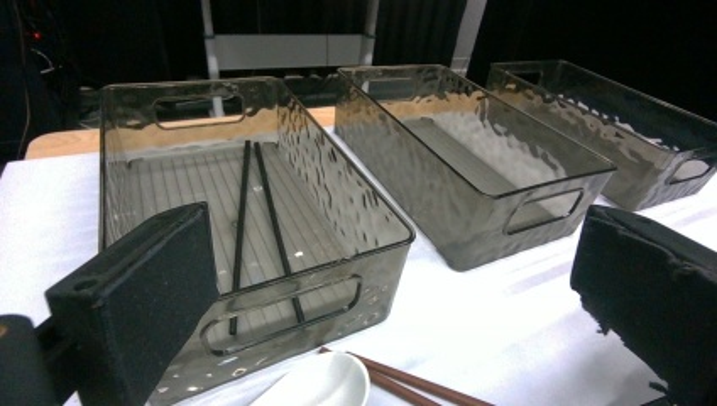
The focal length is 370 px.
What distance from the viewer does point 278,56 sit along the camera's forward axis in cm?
166.9

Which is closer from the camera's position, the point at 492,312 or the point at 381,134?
the point at 492,312

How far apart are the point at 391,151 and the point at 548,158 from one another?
160 mm

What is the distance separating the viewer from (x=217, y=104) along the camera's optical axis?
1667mm

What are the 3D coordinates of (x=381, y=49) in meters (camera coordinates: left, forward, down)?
(-0.143, 2.332, -0.978)

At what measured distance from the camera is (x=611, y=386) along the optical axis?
0.763 ft

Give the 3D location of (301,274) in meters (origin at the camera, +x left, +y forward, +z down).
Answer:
(0.027, 0.175, 0.034)

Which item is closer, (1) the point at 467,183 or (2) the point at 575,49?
(1) the point at 467,183

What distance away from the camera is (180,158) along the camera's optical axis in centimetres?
37.2

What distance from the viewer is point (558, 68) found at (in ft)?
1.87

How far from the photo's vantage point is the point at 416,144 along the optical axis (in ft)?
1.01

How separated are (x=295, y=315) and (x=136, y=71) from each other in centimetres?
162.1

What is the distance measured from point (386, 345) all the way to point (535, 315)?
118mm

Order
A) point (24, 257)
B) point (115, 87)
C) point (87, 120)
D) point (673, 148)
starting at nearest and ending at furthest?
point (24, 257) < point (115, 87) < point (673, 148) < point (87, 120)

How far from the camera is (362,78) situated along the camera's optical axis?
0.44 m

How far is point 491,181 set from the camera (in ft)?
1.34

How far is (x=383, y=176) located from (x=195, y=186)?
0.18 meters

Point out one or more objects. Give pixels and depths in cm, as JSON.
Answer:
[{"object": "white ceramic spoon", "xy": [322, 384], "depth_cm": 19.7}]
